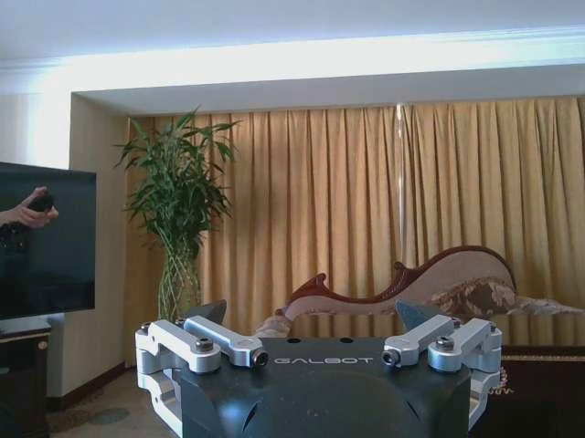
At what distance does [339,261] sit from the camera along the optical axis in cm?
316.0

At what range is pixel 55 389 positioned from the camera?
2475 millimetres

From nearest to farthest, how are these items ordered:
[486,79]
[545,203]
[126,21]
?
[126,21], [486,79], [545,203]

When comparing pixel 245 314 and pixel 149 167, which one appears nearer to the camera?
pixel 149 167

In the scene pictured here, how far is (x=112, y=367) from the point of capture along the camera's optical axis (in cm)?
307.8

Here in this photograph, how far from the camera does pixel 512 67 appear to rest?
7.933 feet

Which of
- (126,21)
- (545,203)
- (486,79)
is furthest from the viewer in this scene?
(545,203)

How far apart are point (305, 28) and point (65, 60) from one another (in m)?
1.76

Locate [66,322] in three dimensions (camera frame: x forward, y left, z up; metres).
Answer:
(2.541, 1.623, -0.707)

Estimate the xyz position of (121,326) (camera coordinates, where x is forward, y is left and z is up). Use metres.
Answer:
(3.215, 1.555, -0.925)

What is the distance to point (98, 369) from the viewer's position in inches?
113.53

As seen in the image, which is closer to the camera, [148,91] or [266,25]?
[266,25]

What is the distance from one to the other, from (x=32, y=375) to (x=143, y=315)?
1177 mm

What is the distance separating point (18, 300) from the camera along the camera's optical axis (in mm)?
2148

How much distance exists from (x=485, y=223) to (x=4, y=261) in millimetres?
3545

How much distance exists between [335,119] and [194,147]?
4.330 feet

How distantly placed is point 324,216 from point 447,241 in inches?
43.38

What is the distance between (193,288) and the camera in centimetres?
256.1

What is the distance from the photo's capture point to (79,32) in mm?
2290

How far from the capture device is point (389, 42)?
2434 millimetres

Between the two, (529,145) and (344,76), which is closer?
(344,76)

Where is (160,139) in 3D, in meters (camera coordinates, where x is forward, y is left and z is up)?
(2.739, 1.021, 0.647)

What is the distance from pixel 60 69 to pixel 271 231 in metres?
2.04
